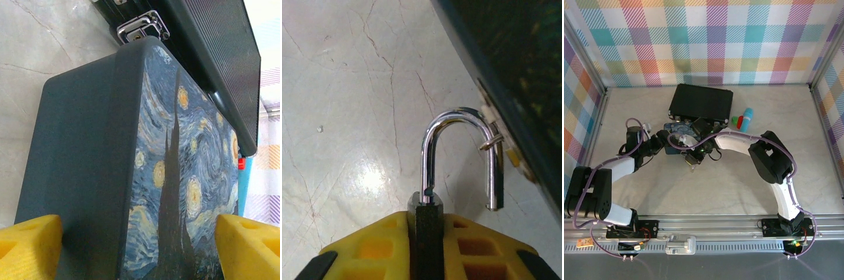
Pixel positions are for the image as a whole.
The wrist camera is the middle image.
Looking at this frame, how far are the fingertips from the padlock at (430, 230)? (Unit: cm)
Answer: About 2.2 centimetres from the padlock at (430, 230).
